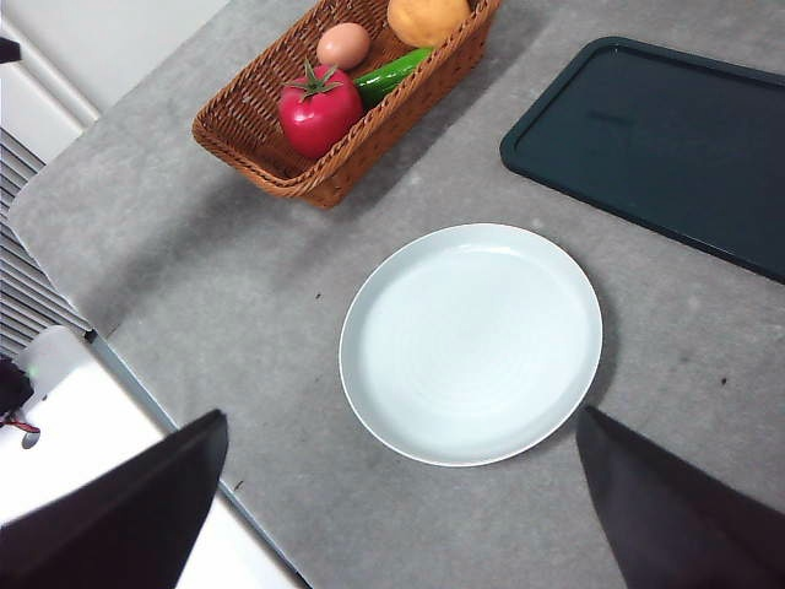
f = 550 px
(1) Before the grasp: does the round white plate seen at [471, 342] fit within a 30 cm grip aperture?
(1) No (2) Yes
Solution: (2) Yes
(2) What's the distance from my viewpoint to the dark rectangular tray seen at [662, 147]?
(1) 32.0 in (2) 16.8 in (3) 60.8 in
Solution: (2) 16.8 in
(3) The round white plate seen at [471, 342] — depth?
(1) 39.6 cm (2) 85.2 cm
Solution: (1) 39.6 cm
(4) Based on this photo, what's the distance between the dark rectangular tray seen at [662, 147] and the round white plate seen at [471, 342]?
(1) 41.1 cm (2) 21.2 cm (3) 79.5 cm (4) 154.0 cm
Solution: (2) 21.2 cm
